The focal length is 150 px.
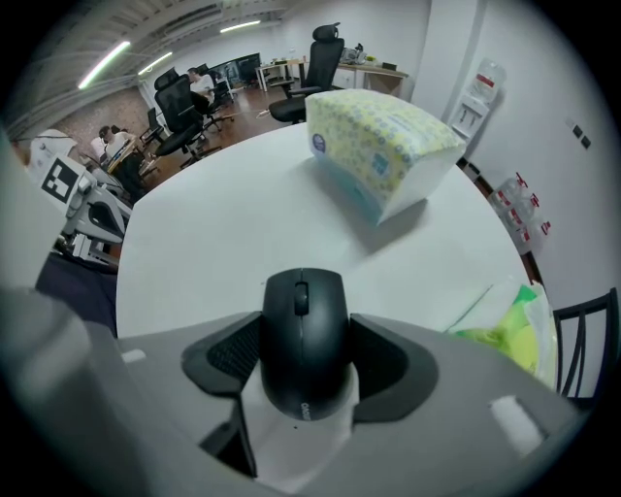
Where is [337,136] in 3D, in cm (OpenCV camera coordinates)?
(2.7, -9.7, 11.4)

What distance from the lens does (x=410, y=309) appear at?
0.103 metres

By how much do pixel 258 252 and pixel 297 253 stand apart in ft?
0.122

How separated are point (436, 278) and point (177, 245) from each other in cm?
28.7

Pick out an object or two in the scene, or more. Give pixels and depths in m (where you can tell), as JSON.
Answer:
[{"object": "green packet", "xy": [509, 335]}, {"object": "mouse", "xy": [303, 341], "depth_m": 0.084}]

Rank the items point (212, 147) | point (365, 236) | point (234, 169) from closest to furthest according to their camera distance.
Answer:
point (365, 236)
point (234, 169)
point (212, 147)

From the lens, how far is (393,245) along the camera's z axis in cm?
12.7

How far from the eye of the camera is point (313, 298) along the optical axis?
0.325 ft

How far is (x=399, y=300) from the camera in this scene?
0.351ft

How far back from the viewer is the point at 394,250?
0.409 feet

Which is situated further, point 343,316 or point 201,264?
point 201,264

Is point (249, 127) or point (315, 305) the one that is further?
point (249, 127)

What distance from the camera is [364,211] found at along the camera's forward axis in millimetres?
140

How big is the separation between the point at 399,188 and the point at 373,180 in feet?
0.075

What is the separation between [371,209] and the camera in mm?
127

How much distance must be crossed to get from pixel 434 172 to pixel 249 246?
7.05 inches

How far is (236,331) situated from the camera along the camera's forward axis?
2.88 inches

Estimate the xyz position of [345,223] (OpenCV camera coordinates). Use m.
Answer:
(0.037, -0.019, 0.139)
